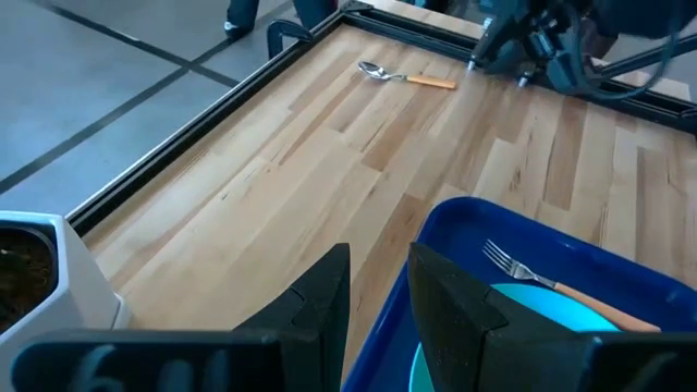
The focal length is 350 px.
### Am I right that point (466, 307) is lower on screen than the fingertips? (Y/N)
Y.

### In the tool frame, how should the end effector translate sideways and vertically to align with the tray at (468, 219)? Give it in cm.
15.2 centimetres right, 13.8 centimetres down.

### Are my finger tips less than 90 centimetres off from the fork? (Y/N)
Y.

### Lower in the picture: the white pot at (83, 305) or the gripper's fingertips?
The white pot at (83, 305).

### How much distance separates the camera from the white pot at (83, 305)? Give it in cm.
Approximately 29.1 centimetres.

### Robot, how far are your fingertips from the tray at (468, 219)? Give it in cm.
Approximately 40.8 centimetres.

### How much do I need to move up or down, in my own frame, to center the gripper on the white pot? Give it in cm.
12.7 centimetres down.

